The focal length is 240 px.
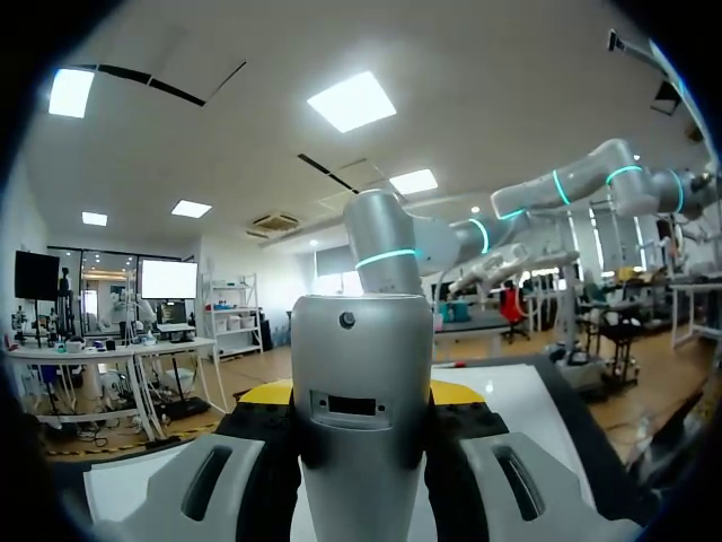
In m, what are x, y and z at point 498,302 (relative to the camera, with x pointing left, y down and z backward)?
(-2.590, 0.452, -4.184)

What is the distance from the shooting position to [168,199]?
249.6 centimetres

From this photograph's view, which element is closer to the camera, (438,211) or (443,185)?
(443,185)

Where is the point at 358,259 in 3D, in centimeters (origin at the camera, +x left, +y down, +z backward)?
(1.2, -3.1, -36.7)

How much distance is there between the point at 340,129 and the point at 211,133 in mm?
1293

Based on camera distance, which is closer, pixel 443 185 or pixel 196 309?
pixel 443 185

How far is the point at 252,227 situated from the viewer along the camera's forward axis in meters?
4.317

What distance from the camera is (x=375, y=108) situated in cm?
169.6

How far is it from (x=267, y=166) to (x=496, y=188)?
3.510m

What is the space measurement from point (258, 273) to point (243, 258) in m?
0.541

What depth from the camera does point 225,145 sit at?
1.872 metres

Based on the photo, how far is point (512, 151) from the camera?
2315 mm

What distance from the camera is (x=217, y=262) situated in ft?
14.376

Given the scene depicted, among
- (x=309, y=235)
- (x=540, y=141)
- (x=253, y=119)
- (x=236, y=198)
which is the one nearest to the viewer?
(x=253, y=119)

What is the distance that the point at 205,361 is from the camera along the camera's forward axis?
142.54 inches

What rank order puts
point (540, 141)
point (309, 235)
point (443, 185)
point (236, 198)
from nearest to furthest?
point (540, 141)
point (236, 198)
point (443, 185)
point (309, 235)

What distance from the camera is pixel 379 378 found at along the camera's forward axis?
0.244 feet

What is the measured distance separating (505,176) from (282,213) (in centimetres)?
378.9

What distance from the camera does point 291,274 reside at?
591.9 cm

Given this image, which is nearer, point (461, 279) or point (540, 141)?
point (461, 279)

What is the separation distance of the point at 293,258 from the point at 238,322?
7.639 feet

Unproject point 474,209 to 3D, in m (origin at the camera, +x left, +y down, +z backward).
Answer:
(-2.078, -1.338, -4.130)

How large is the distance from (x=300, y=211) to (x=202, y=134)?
245.2 cm
